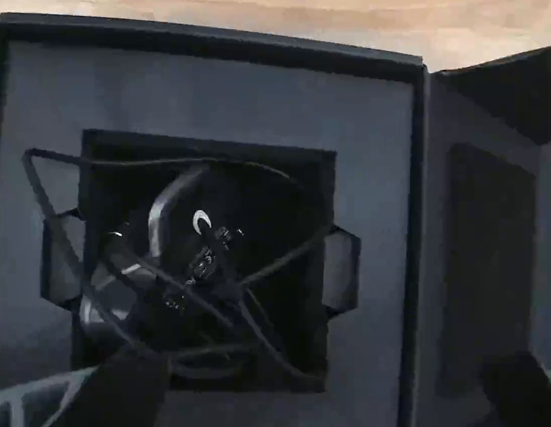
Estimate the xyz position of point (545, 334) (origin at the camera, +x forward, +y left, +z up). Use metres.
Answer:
(0.397, -0.237, -0.106)

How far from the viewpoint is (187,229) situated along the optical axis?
0.249m

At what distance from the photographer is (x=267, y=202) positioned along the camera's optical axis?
0.290 metres

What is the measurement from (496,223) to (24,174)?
0.278 m

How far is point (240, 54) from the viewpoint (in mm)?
241

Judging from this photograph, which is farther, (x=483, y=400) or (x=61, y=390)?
(x=483, y=400)

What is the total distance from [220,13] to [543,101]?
0.252 metres

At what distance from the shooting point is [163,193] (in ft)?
0.773

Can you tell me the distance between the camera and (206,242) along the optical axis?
26.0cm

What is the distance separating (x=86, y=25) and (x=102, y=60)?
1.7 cm

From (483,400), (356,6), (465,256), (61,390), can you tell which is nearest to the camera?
(61,390)

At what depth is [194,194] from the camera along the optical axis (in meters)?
0.248

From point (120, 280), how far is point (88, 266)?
0.021m

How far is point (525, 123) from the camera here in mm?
332

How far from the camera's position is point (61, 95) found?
232 mm

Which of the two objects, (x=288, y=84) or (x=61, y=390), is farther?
(x=288, y=84)

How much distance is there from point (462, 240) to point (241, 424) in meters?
0.160

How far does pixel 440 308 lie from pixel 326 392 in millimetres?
77

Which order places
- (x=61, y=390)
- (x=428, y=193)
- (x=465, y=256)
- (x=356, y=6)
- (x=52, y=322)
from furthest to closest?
(x=356, y=6)
(x=465, y=256)
(x=428, y=193)
(x=52, y=322)
(x=61, y=390)

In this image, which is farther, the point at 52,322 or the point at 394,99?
the point at 394,99

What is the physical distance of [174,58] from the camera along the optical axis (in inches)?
9.43

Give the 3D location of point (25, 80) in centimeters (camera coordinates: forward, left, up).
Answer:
(23.0, 11.9, 6.3)

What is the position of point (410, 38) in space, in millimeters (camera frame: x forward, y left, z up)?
(410, -114, 153)
